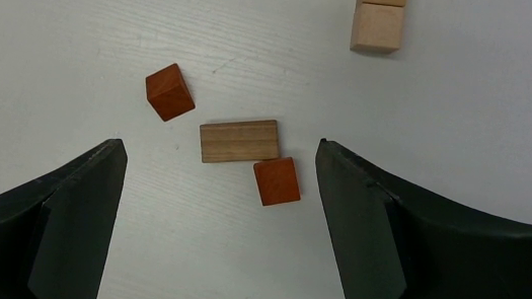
**Question:** To tow the tan block at pixel column 378, row 23 farther from the little orange block at pixel column 277, row 180, which way should the robot drag it, right or left? Return JSON.
**Answer:** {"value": "right"}

**Question:** Reading the picture as a north-up map, is the tan block at pixel column 378, row 23 further north than the little orange block at pixel column 277, row 180? Return JSON.
**Answer:** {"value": "yes"}

**Question:** To drag the tan block at pixel column 378, row 23 away from the little orange block at pixel column 277, row 180, should I pull it leftward in the picture? Return JSON.
**Answer:** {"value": "no"}

